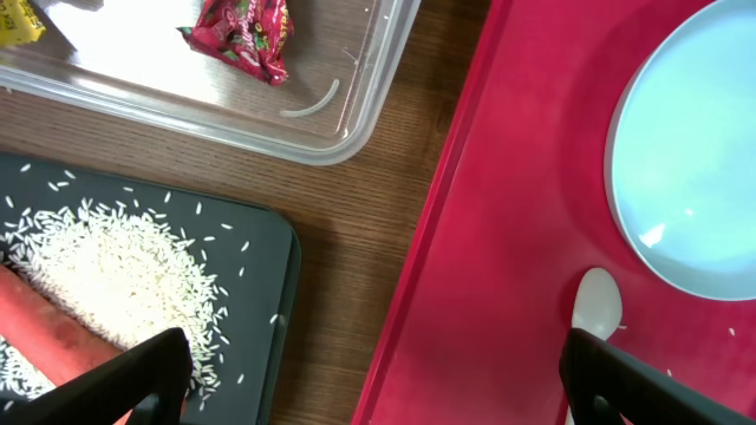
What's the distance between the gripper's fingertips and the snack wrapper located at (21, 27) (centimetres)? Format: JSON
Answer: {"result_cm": 24.0}
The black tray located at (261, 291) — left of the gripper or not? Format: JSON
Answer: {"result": true}
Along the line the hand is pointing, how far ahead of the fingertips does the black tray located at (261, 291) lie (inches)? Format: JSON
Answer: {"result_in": 4.7}
